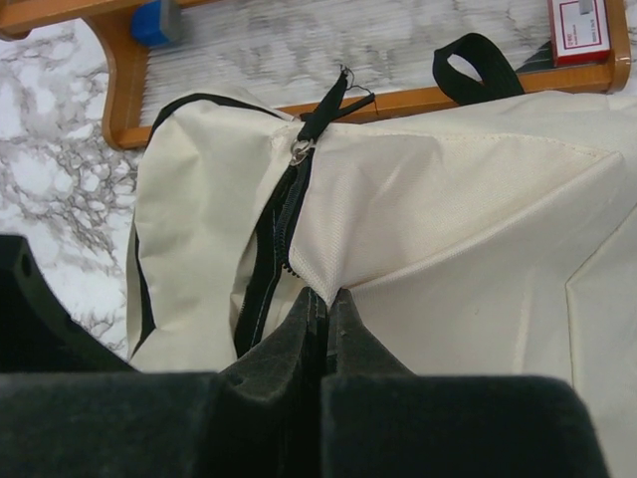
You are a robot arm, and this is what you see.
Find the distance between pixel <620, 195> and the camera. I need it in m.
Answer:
About 0.192 meters from the camera.
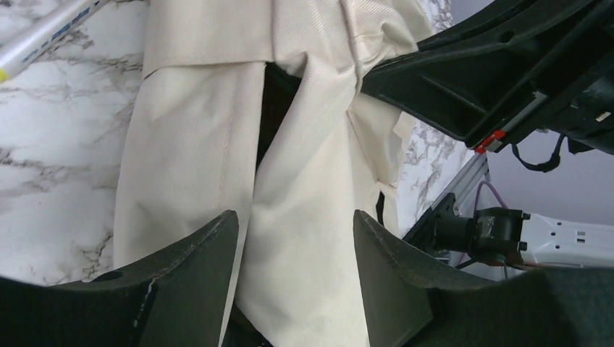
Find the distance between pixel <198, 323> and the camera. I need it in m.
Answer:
About 0.093 meters from the camera.
